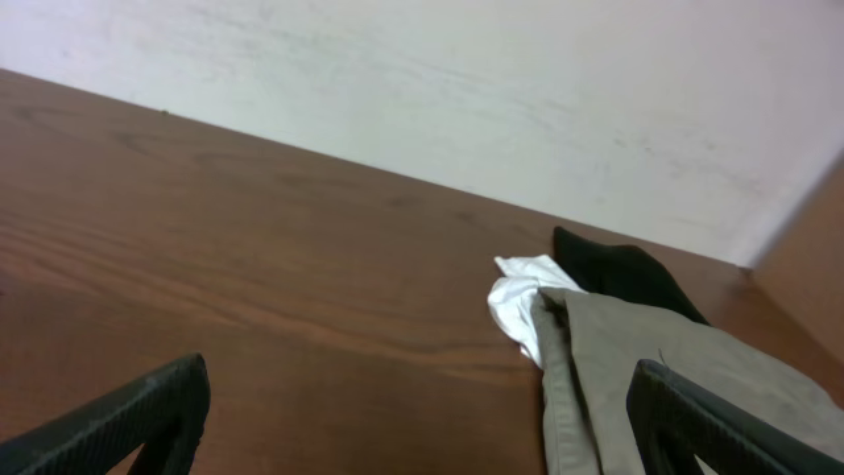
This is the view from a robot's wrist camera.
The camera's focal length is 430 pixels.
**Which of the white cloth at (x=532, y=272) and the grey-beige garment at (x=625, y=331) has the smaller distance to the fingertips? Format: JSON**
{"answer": "grey-beige garment"}

